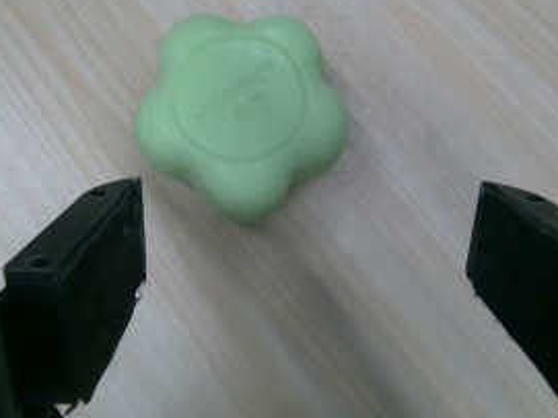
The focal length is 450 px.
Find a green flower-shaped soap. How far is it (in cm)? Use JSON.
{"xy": [243, 122], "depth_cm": 12.6}
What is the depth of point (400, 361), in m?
0.151
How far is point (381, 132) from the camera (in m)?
0.164
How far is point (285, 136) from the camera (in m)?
0.126
